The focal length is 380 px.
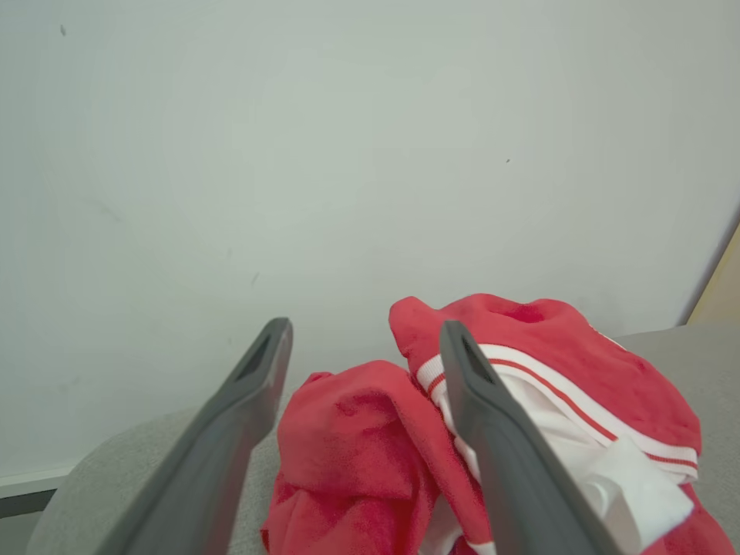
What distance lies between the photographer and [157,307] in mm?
461

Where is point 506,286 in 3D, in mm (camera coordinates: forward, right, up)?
(693, 250, -16)

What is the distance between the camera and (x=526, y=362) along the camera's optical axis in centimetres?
16.1

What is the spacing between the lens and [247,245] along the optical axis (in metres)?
0.477

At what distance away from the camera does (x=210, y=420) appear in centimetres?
7.2

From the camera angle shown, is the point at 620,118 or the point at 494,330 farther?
the point at 620,118

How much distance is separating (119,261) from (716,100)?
0.979 meters

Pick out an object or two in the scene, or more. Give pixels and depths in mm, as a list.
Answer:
- clothing (357, 438): 143 mm

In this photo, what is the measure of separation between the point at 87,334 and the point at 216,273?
16.6 cm

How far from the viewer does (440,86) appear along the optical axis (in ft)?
1.634

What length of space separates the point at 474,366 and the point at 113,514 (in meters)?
0.233

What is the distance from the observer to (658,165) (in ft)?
2.296

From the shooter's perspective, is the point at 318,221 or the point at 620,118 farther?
the point at 620,118

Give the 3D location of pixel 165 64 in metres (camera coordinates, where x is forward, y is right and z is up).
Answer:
(0.379, -0.202, 0.210)

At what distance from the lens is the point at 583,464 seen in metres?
0.128

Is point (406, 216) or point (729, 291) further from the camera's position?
point (729, 291)

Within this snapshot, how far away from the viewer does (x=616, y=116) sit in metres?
0.624

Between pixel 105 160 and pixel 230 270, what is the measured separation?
17.1cm
